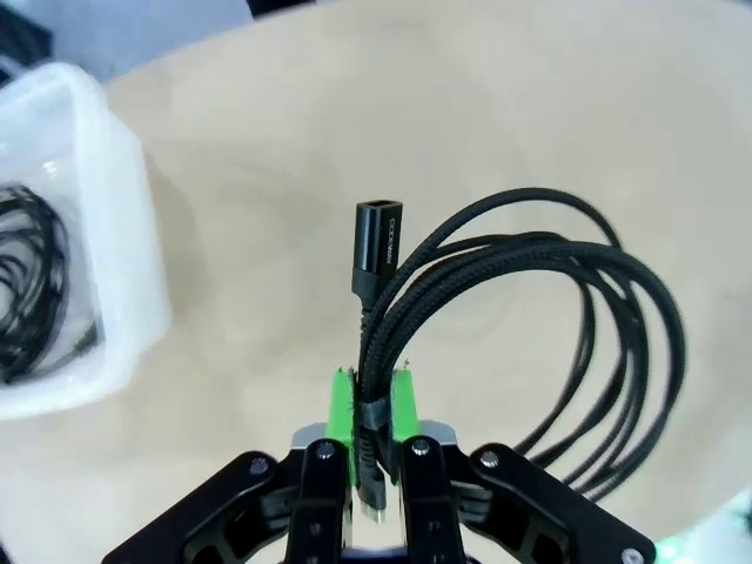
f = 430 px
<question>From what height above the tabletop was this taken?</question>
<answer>The camera is at 0.316 m.</answer>
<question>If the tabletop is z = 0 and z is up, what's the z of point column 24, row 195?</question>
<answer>Its height is 0.030 m.</answer>
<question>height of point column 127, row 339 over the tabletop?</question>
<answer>It's 0.114 m up.</answer>
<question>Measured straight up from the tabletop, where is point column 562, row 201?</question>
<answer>It's 0.000 m up.</answer>
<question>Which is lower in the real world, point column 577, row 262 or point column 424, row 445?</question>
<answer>Point column 577, row 262 is lower.</answer>
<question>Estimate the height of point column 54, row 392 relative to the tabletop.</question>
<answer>It's 0.112 m up.</answer>
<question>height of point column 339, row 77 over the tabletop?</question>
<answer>Its height is 0.000 m.</answer>
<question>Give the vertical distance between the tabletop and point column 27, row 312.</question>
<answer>Its height is 0.042 m.</answer>
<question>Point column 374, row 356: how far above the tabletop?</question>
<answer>Its height is 0.173 m.</answer>
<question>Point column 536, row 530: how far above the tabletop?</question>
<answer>It's 0.232 m up.</answer>
